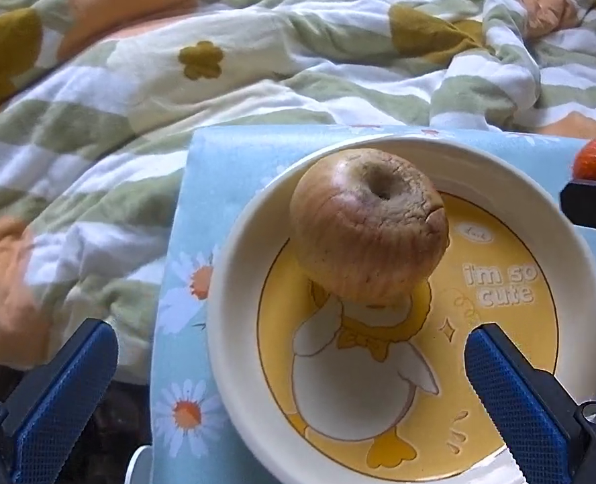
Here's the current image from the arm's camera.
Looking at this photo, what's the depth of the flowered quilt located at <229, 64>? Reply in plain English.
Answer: Somewhere near 55 cm.
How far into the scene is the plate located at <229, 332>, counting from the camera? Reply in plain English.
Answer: Maybe 18 cm.
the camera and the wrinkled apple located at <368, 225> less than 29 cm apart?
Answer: yes
